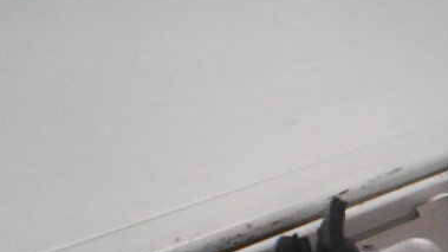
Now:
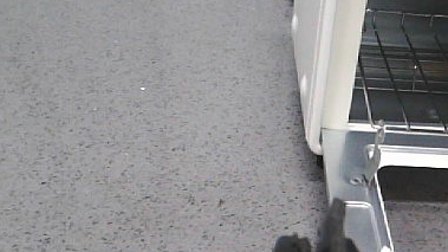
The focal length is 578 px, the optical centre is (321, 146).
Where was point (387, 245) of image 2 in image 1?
out of view
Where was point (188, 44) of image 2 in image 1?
out of view
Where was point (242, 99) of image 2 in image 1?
out of view
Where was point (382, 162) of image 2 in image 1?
out of view
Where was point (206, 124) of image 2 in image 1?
out of view
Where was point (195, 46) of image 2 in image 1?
out of view
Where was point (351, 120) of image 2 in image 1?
out of view
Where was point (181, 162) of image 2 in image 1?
out of view
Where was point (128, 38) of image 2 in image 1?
out of view
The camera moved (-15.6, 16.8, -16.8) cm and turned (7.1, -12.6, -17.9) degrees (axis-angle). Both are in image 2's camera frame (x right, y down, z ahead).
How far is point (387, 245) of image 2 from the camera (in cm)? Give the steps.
Same point in image 1: out of view, so can't triangulate
Depth by eye ~ 30.6 cm
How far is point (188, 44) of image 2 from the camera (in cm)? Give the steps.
Same point in image 1: out of view, so can't triangulate
Depth by eye ~ 57.8 cm
